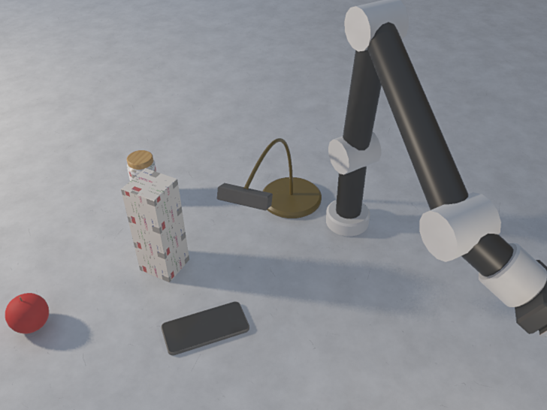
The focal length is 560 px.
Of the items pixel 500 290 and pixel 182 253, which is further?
pixel 182 253

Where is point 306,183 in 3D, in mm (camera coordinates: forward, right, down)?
(1288, 75, -49)

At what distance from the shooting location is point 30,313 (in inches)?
37.83

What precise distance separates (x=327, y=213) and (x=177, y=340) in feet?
1.357

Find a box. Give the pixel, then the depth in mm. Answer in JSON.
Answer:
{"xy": [156, 224], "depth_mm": 987}

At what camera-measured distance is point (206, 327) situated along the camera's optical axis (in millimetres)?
992

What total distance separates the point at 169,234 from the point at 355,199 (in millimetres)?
377

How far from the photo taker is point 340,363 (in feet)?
3.096

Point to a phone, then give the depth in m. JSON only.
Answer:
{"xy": [204, 327], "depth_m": 0.992}

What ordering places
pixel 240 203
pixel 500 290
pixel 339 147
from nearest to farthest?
1. pixel 500 290
2. pixel 240 203
3. pixel 339 147

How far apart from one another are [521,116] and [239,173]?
809 mm

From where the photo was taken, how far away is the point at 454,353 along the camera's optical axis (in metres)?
0.956

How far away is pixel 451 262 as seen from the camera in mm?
1118

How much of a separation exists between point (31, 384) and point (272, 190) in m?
0.619

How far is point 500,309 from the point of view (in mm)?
1027

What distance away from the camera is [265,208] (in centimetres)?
92.8

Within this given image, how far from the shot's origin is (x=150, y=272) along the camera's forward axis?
109.4 centimetres

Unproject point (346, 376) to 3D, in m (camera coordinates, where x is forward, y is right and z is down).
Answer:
(0.924, 0.120, 0.284)

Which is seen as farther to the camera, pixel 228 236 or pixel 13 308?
pixel 228 236
